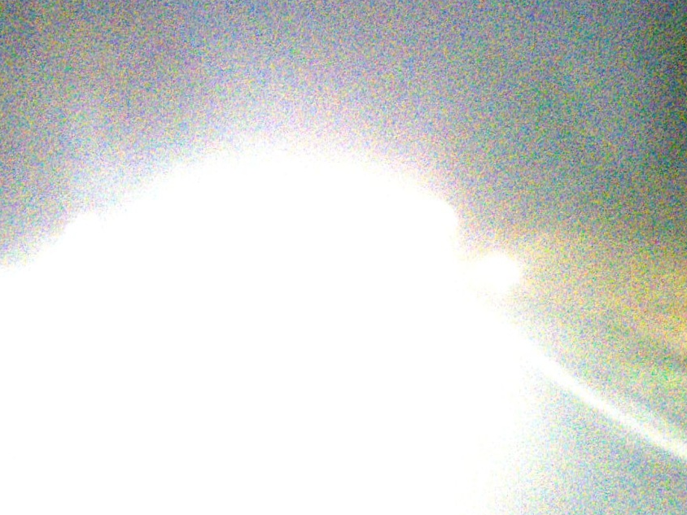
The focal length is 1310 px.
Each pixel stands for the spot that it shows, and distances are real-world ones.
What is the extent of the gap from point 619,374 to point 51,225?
3499 centimetres

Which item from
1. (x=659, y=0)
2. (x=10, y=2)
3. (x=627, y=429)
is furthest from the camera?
(x=10, y=2)

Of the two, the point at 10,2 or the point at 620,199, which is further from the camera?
the point at 10,2

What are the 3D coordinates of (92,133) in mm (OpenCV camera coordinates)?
(-6822, -3218, 36061)

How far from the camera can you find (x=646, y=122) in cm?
1375

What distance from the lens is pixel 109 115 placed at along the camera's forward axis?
119 feet

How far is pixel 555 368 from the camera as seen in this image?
15.3 metres

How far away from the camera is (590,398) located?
500 inches

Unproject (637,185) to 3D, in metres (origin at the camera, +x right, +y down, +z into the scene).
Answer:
(3.13, -0.73, 13.86)

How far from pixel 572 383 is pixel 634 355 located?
3.03 metres

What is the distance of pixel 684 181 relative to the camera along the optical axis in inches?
541

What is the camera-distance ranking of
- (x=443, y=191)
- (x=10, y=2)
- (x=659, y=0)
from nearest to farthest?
(x=659, y=0), (x=10, y=2), (x=443, y=191)

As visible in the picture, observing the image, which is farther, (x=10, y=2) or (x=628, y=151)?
(x=10, y=2)

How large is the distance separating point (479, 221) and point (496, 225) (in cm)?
104

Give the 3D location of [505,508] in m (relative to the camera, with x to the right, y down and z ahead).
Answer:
(0.92, 1.35, 7.44)

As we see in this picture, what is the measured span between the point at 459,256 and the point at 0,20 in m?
34.6

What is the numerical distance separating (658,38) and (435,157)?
2498 inches

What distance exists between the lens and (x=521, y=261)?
30246 millimetres

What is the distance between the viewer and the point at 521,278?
30138 millimetres

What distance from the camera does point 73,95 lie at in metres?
35.9

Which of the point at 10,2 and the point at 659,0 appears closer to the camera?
the point at 659,0

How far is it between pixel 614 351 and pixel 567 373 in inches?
124

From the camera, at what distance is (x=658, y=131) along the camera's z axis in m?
13.7
